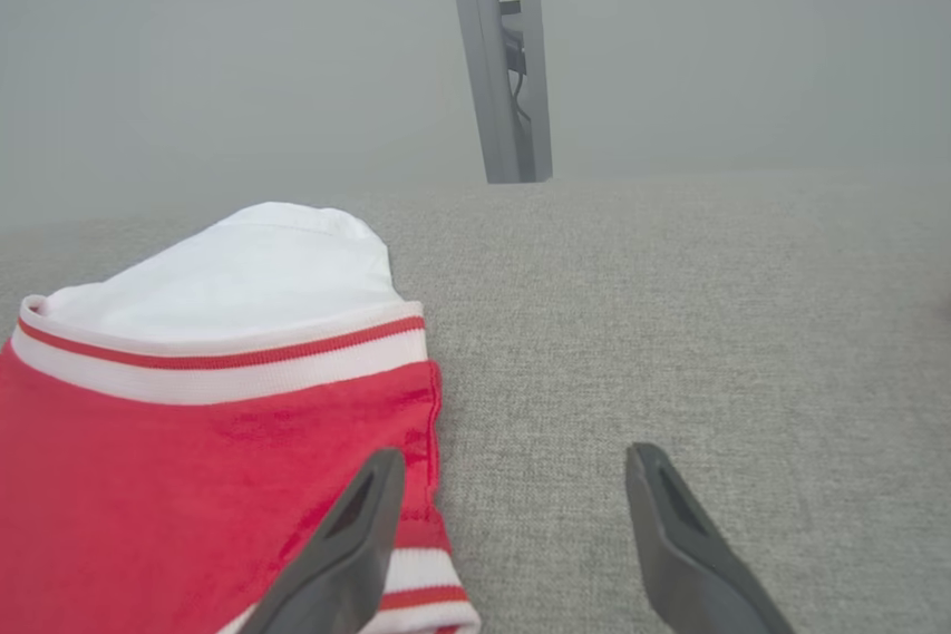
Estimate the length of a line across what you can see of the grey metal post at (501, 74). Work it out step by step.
True size ~ 7.1 cm
Edges: (469, 77), (546, 71)
Size in pixels = sqrt((546 - 469)**2 + (77 - 71)**2) = 77 px
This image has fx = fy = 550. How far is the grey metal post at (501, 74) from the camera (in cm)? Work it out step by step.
Depth = focal length * true size / size in pixels = 550 * 7.1 / 77 = 50.7 cm
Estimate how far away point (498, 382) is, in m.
0.168
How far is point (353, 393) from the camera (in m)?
0.147
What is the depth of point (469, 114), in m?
0.530
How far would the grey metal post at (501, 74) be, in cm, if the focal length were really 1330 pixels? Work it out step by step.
Depth = focal length * true size / size in pixels = 1330 * 7.1 / 77 = 122.6 cm
